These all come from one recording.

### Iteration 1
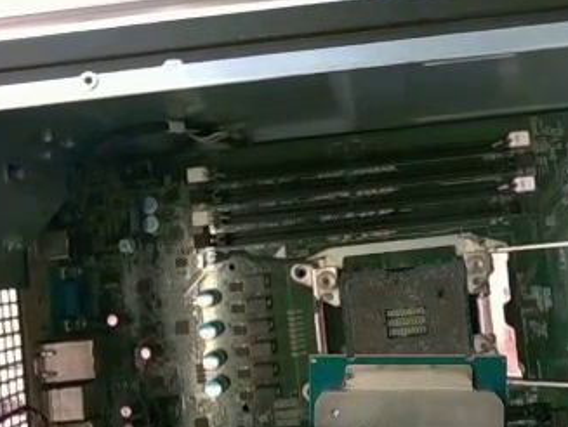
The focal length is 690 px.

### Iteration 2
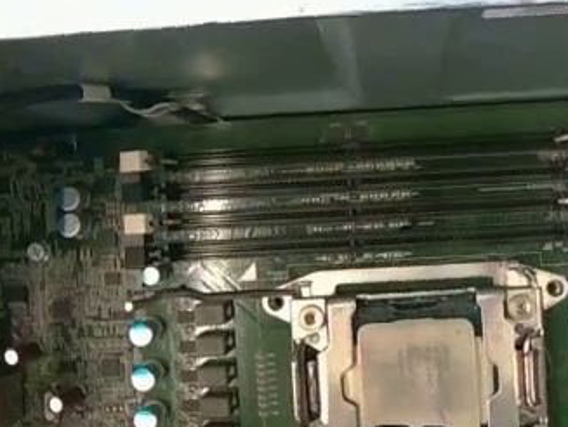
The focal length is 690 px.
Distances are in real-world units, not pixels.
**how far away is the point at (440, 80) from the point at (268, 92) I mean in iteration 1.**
6.2 cm

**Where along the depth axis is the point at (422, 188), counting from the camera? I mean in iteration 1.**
32.0 cm

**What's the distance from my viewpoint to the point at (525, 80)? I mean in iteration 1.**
25.0 cm

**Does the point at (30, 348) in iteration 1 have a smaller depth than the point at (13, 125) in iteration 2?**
No

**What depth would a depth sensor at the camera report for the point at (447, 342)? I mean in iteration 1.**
31.3 cm

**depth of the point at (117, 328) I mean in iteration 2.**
24.6 cm

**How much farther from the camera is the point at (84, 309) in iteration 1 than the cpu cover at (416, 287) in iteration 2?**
10.9 cm

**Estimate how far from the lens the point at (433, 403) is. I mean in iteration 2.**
22.2 cm

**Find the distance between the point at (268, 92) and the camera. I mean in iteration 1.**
25.3 cm

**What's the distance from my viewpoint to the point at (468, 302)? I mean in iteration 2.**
22.3 cm

